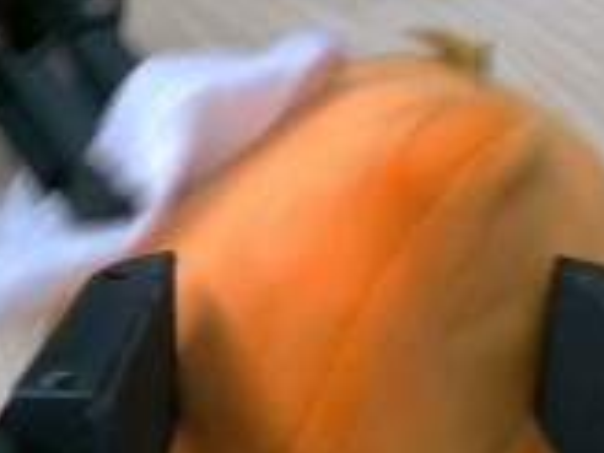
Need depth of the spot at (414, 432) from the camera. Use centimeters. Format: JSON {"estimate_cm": 9.5}
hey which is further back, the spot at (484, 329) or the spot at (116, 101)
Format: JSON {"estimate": "spot at (116, 101)"}
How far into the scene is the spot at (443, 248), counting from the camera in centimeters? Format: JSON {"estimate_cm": 9.9}
